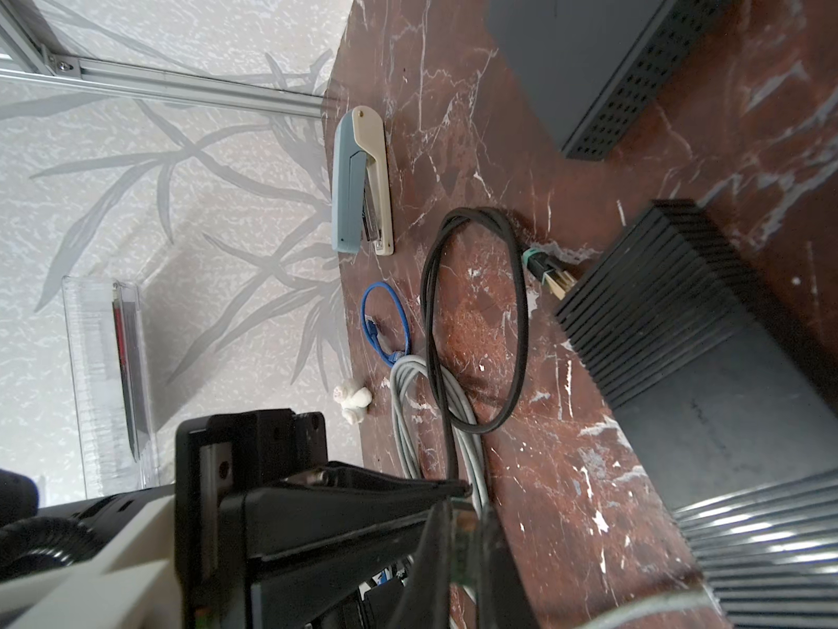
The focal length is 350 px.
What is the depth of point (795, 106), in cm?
11.0
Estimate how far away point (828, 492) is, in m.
0.095
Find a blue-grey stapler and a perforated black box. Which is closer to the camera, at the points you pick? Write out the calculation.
Blue-grey stapler: at (362, 206), depth: about 40.4 cm
Perforated black box: at (592, 57), depth: about 14.0 cm
Comparison: 14.0 < 40.4
Closer to the camera: perforated black box
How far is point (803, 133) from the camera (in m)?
0.110
